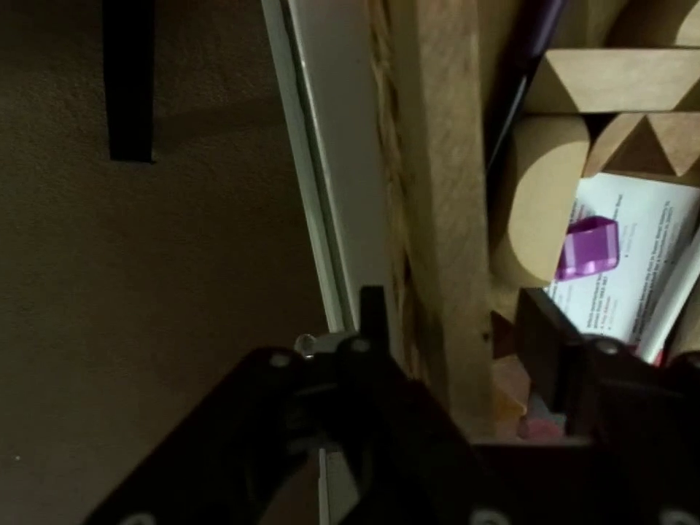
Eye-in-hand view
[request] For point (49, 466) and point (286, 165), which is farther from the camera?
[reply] point (49, 466)
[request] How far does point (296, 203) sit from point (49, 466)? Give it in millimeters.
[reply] 861
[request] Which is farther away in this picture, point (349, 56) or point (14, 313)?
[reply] point (14, 313)
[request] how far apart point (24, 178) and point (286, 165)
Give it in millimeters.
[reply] 504
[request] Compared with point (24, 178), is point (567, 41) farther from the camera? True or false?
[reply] False
